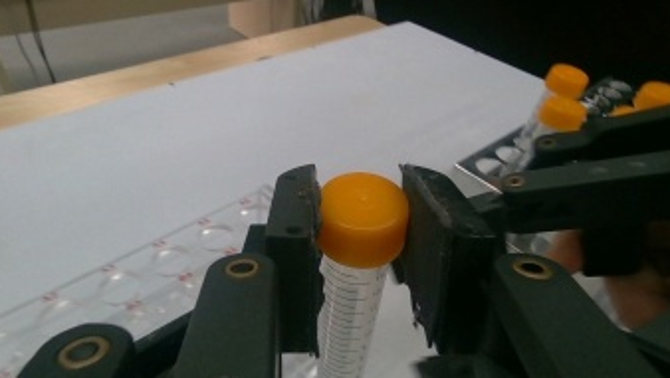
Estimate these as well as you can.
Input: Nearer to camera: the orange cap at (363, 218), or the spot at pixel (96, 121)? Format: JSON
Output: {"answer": "orange cap at (363, 218)"}
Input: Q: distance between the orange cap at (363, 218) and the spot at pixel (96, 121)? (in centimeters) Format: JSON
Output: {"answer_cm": 37.4}
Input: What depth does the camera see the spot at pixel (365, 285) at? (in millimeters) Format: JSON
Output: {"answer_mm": 103}
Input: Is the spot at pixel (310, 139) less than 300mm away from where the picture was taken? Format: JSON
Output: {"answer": false}
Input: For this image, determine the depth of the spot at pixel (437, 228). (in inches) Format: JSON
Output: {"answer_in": 3.2}
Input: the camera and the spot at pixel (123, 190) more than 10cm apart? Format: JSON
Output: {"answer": true}
